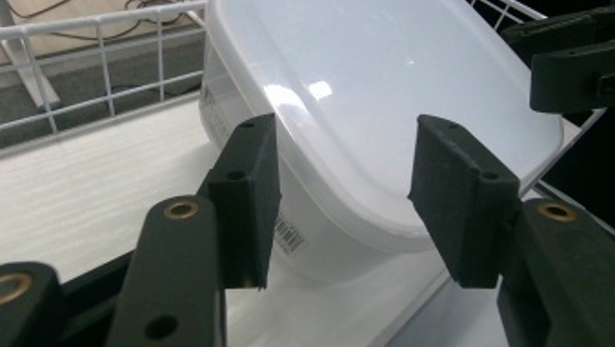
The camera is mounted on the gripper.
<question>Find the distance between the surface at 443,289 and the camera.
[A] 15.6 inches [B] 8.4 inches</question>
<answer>A</answer>
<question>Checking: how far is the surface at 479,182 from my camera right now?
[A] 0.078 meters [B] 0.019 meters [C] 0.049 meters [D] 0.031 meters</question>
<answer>A</answer>
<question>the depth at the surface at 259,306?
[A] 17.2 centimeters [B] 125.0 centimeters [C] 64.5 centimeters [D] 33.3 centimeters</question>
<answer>D</answer>
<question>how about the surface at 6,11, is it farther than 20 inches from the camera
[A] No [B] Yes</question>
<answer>B</answer>
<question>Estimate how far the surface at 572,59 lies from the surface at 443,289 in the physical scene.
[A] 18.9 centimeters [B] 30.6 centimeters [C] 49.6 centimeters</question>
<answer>B</answer>
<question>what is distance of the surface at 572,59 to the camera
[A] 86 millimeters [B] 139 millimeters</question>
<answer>B</answer>
